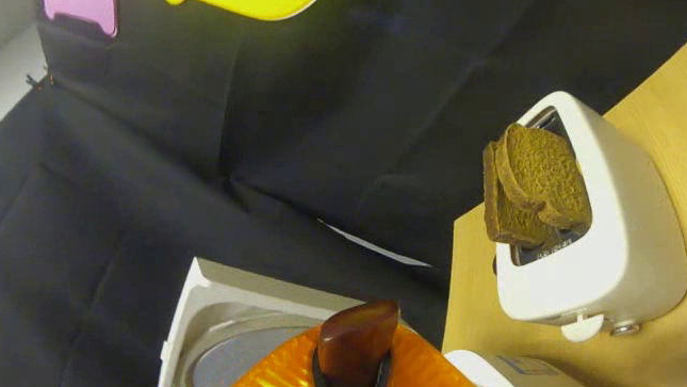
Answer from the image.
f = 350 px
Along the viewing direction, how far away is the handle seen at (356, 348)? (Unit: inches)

3.6 in

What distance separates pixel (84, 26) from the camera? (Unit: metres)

0.508 m

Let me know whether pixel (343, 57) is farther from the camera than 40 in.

No

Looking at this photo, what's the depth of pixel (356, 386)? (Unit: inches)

3.7 in

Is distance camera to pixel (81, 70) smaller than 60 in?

Yes

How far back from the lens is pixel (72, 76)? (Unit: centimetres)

62.2 cm

